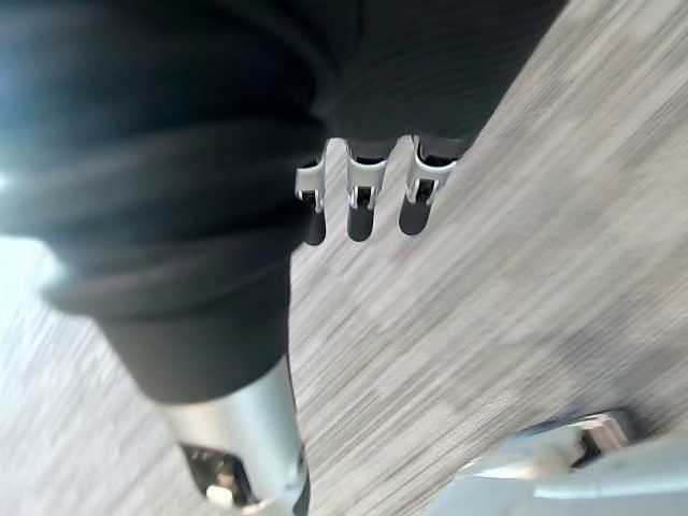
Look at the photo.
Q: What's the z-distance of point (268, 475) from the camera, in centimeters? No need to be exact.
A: 7 cm from the camera.
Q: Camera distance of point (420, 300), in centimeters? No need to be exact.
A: 60 cm or so.
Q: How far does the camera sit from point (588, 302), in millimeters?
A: The camera is 473 mm from point (588, 302).
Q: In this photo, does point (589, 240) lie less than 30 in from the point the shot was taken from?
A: Yes
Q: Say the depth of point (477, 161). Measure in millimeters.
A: I'd estimate 576 mm.
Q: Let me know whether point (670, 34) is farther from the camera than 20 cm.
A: Yes
